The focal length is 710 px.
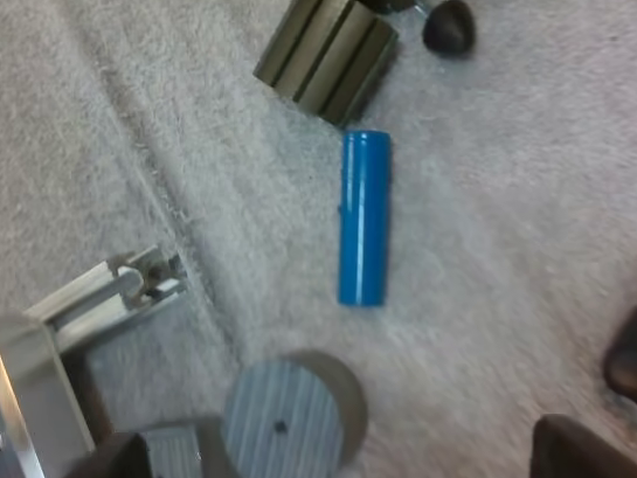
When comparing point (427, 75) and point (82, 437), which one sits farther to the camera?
point (82, 437)

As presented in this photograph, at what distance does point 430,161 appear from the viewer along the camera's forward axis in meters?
0.27

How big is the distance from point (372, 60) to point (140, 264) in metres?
0.13

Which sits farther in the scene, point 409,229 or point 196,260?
point 196,260

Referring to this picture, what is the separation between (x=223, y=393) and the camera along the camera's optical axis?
30.0 centimetres

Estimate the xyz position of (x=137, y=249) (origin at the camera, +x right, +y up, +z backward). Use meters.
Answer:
(-0.082, -0.005, -0.320)

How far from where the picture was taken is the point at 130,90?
325mm

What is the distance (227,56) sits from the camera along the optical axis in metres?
0.31

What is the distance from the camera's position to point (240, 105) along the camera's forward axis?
30.3 cm

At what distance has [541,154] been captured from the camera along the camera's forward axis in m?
0.26

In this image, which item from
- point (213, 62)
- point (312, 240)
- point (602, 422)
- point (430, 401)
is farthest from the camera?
point (213, 62)

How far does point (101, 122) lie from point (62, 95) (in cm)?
2.7

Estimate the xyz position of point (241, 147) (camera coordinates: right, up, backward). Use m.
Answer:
(-0.033, 0.039, -0.302)

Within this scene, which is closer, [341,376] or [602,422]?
[602,422]

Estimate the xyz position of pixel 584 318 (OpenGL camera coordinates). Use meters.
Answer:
(0.092, -0.027, -0.246)

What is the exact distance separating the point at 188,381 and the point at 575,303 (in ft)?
0.53

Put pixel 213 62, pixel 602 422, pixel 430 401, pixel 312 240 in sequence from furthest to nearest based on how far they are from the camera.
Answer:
pixel 213 62 → pixel 312 240 → pixel 430 401 → pixel 602 422

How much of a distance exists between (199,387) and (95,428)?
0.06 meters

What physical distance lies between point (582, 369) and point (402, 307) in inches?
2.62

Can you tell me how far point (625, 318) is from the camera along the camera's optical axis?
241 millimetres

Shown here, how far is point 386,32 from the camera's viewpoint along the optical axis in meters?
0.26

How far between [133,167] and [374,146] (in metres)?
0.12

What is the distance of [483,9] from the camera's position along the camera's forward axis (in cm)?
26.5
